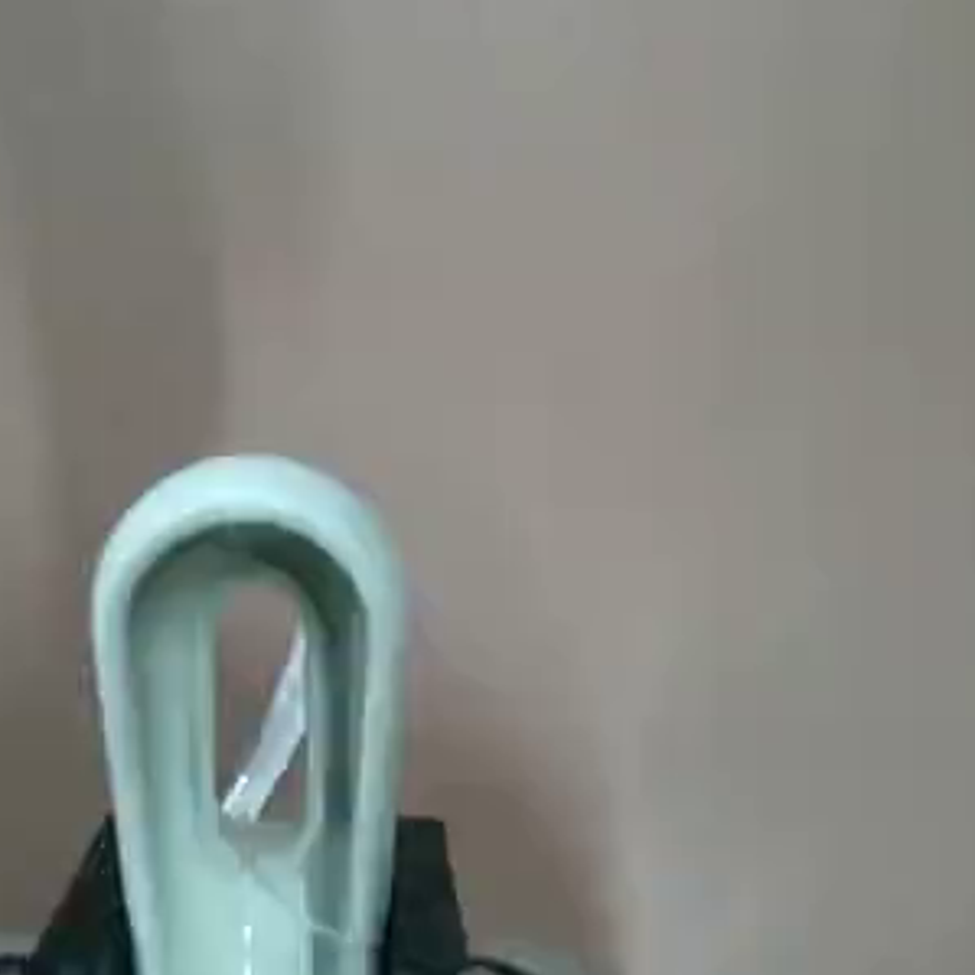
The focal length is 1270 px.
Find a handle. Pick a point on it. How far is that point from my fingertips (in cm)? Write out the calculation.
Where the fingertips would meet: pixel (277, 885), depth ≈ 15.6 cm
Handle: pixel (255, 930), depth ≈ 13.8 cm
Forward = object depth − fingertip depth = 13.8 − 15.6 = -1.8 cm
Right of the fingertips ≈ -0.1 cm
Down from the fingertips ≈ -0.1 cm
Distance = √(forward² + right² + down²) = √((-1.8)² + (-0.1)² + (-0.1)²) = 1.8 cm
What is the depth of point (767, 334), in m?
0.290
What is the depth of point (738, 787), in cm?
30.7
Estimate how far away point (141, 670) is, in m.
0.130
